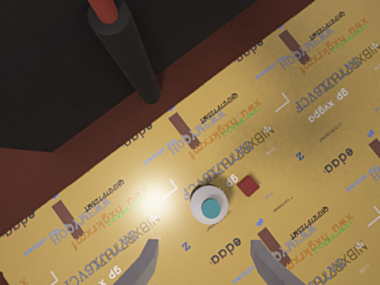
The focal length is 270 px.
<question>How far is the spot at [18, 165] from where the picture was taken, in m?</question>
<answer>approximately 1.158 metres</answer>
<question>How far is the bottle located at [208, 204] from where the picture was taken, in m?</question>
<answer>approximately 0.414 metres</answer>
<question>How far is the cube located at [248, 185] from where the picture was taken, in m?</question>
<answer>approximately 0.519 metres</answer>
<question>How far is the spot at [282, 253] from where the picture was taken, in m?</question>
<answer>approximately 0.538 metres</answer>
